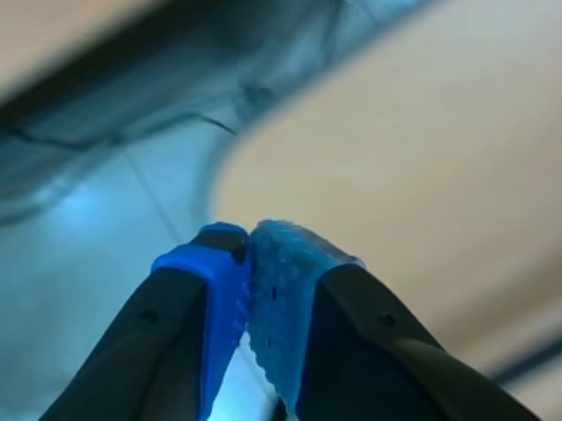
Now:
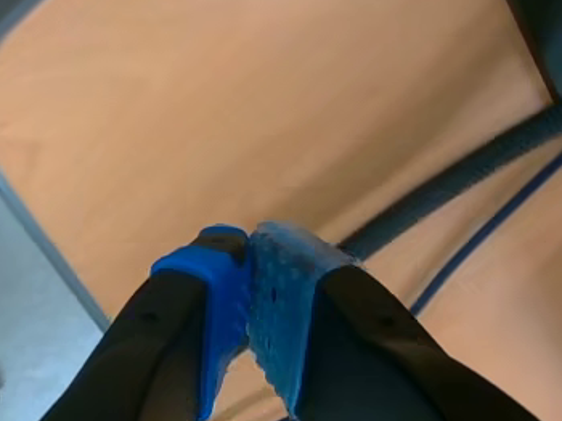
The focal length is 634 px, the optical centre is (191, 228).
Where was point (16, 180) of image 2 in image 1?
hidden
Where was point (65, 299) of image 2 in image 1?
hidden
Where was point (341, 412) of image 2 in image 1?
on the gripper
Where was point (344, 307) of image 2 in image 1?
on the gripper
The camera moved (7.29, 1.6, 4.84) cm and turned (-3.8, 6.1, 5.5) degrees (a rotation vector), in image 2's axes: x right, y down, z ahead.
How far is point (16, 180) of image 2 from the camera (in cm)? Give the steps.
Same point in image 1: hidden, so can't triangulate
Estimated depth ≈ 30.0 cm
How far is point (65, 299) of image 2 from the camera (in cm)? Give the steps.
Same point in image 1: hidden, so can't triangulate
Estimated depth ≈ 107.9 cm
